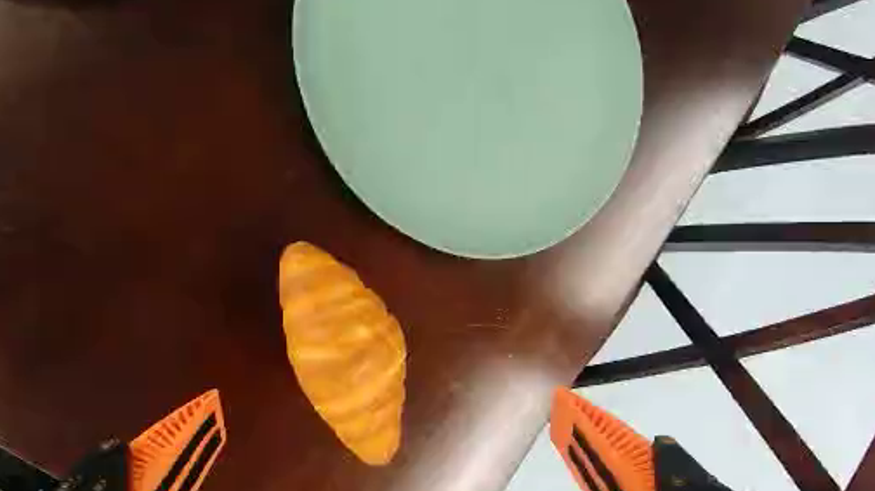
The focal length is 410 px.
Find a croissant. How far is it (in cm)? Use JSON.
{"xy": [344, 342], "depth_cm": 22.7}
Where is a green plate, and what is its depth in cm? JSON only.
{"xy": [467, 47], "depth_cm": 28.0}
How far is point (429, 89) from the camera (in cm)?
27.5
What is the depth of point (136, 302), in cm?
23.6
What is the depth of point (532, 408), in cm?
31.1
